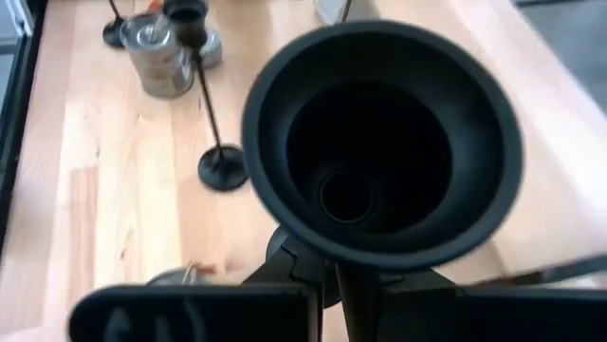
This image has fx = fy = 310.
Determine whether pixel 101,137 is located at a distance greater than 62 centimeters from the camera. Nope.
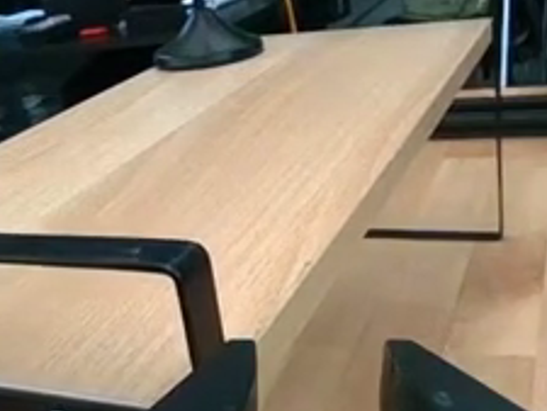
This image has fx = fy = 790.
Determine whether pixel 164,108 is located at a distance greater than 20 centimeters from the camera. Yep.
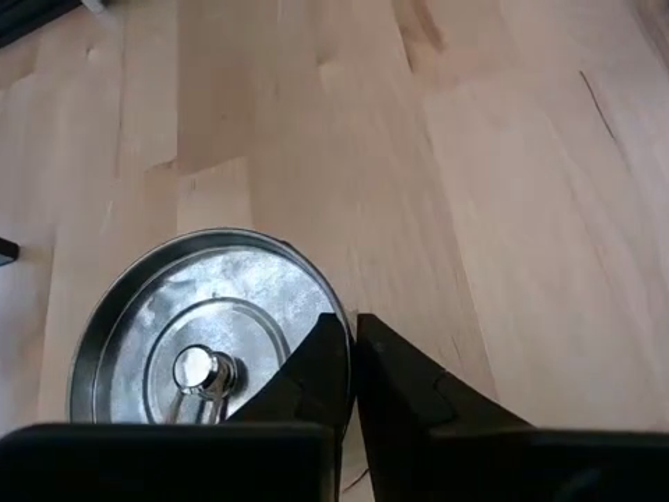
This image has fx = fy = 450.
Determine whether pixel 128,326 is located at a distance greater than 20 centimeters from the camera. Nope.
